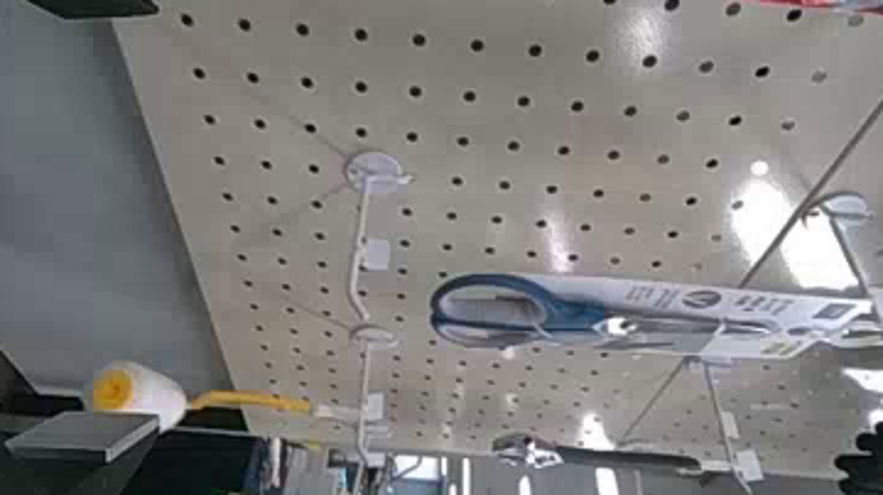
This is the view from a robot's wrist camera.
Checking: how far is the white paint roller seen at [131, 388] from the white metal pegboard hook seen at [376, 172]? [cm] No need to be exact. The white metal pegboard hook seen at [376, 172] lies at a distance from the white paint roller seen at [131, 388] of about 22 centimeters.
